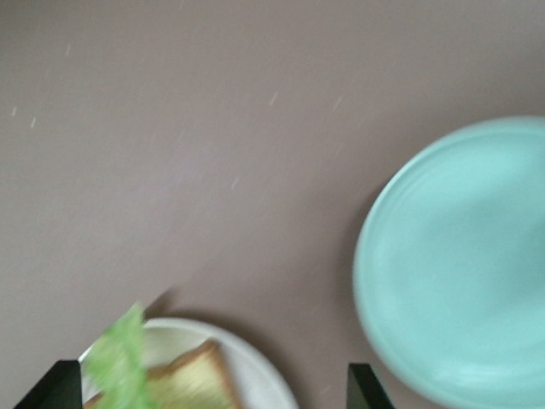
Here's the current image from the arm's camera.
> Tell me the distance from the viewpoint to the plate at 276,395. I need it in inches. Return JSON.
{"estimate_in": 13.5}
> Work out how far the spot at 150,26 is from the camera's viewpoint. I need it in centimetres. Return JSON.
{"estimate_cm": 34.3}
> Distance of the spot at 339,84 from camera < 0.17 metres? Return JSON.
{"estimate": false}
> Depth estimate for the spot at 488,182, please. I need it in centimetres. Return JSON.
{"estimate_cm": 32.3}
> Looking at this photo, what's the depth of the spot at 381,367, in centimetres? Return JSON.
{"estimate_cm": 34.8}
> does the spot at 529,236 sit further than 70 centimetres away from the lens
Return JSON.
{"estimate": false}
